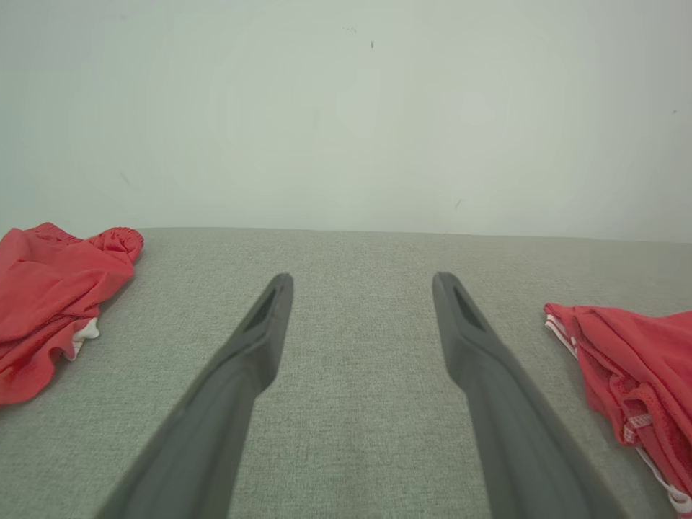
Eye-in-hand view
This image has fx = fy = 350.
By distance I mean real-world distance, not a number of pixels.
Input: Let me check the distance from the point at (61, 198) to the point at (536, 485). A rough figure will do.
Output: 770 mm
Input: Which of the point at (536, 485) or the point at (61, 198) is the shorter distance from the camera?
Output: The point at (536, 485)
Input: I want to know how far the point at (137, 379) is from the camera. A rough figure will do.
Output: 233 mm
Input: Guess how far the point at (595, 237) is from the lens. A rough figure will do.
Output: 688 mm
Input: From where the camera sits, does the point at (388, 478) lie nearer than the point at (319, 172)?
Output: Yep
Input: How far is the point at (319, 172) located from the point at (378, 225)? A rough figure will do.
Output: 145 mm
